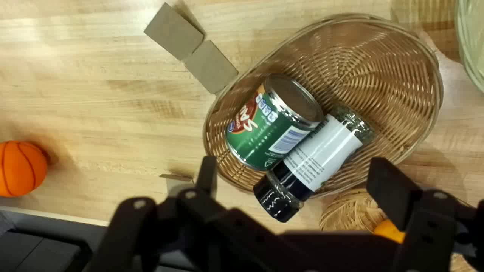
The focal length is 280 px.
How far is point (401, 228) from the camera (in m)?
0.128
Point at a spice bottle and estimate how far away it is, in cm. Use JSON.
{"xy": [321, 153], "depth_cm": 25.8}
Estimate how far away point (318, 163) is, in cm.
25.8
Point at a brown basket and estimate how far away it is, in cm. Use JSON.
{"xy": [382, 71], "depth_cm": 25.8}
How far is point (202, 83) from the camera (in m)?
0.319
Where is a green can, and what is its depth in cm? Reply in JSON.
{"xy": [264, 132], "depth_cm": 24.9}
